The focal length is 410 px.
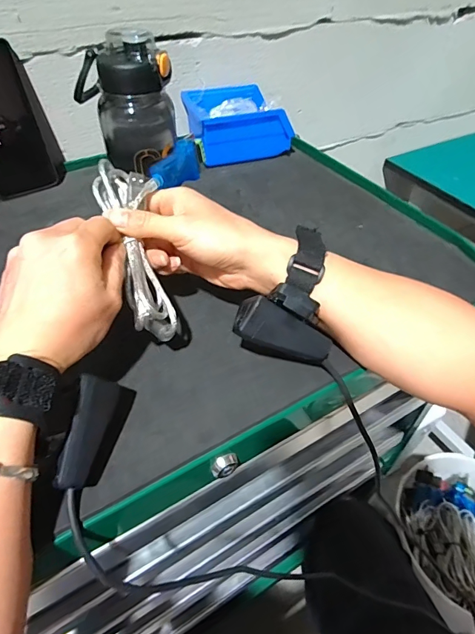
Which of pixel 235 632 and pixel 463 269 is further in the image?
pixel 235 632

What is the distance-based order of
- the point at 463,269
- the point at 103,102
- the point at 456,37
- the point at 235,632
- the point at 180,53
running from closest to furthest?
the point at 463,269 < the point at 103,102 < the point at 180,53 < the point at 456,37 < the point at 235,632

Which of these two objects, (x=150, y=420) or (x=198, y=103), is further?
(x=198, y=103)

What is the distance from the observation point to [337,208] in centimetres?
50.0

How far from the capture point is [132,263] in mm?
315

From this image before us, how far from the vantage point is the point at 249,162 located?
0.594m

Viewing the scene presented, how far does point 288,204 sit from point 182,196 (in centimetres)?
20.8

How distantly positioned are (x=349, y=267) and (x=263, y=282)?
69 mm

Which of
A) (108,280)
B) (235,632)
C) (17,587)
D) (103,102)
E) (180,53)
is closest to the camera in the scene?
(17,587)

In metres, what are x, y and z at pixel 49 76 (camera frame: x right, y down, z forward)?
(-0.229, -0.293, 0.499)

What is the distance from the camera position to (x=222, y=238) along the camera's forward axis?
306 mm

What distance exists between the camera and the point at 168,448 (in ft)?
0.939

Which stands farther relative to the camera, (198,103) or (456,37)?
(456,37)

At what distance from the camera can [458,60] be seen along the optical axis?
2.833 ft

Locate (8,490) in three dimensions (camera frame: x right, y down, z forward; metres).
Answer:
(-0.117, 0.089, 0.209)

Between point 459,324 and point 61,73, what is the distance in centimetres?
52.6

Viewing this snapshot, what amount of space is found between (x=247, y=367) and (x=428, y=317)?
0.473 feet

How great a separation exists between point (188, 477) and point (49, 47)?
1.654 ft

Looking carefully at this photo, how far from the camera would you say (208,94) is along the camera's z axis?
0.600 meters

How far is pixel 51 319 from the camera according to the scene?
0.239 metres

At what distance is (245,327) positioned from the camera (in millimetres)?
293

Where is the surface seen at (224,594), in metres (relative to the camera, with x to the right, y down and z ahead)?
(-0.022, 0.466, 0.686)
